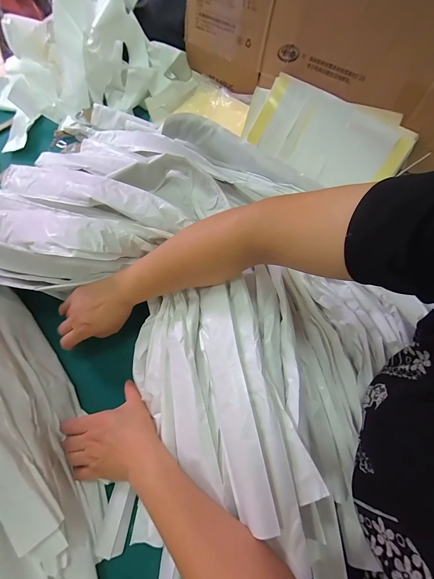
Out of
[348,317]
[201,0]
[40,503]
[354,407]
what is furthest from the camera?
[201,0]

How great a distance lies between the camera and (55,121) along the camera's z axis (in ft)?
2.174

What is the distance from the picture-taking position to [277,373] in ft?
1.054

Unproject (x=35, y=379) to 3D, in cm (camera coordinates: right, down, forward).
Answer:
(-25.7, 12.8, 37.7)

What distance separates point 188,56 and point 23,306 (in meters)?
0.683

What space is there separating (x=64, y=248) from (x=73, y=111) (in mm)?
532

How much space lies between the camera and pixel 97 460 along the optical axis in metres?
0.325

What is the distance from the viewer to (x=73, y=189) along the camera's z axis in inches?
15.37

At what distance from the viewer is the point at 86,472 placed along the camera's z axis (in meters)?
0.333

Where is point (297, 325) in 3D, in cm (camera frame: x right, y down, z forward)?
(12.0, 5.4, 39.8)

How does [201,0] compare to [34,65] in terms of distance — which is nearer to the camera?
[201,0]

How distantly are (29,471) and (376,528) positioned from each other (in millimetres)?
351

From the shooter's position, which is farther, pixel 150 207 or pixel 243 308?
pixel 150 207

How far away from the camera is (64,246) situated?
13.83 inches

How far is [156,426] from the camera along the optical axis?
34.6 centimetres

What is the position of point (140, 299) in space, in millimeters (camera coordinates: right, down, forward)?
(-109, 15, 380)

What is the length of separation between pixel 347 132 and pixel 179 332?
486 mm

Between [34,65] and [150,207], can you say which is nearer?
[150,207]

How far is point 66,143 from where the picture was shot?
0.655 meters

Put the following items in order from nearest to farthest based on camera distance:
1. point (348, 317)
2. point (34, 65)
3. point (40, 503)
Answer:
point (40, 503) < point (348, 317) < point (34, 65)

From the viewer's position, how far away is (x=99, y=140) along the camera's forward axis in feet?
1.696

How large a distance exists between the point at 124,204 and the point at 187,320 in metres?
0.183

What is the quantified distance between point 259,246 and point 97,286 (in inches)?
9.33
